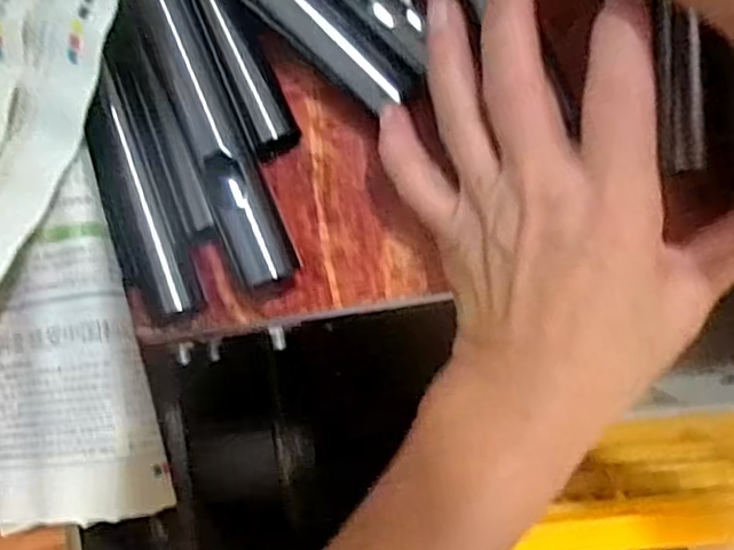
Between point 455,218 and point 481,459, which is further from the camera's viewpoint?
point 455,218

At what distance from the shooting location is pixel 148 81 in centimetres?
31.6

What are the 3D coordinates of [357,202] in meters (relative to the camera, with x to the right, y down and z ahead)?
(-0.004, -0.032, 0.332)

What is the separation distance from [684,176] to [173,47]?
0.21m

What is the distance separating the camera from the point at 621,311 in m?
0.26

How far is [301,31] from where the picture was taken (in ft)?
1.01

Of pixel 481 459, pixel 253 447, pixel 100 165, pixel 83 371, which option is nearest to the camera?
pixel 481 459

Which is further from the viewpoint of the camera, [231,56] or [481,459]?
[231,56]

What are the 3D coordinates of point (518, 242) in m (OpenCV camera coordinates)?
(0.053, -0.011, 0.268)

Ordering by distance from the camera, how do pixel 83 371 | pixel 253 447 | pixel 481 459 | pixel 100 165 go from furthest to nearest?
pixel 253 447 → pixel 100 165 → pixel 83 371 → pixel 481 459

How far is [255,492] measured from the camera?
951 mm

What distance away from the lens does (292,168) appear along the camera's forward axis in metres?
0.34

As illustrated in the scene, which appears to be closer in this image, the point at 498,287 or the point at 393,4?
the point at 498,287

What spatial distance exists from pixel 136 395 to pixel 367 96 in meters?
0.15

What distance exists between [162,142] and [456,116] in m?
0.13

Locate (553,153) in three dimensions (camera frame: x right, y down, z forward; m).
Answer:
(0.063, -0.041, 0.259)

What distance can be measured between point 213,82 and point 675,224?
0.628 ft

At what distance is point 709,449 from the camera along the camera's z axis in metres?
0.59

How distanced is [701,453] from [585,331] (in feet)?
1.26

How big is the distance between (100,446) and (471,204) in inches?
6.55

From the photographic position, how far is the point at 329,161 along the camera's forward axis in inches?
13.16

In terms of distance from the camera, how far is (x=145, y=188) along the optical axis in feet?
1.06

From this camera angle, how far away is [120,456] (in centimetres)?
28.1
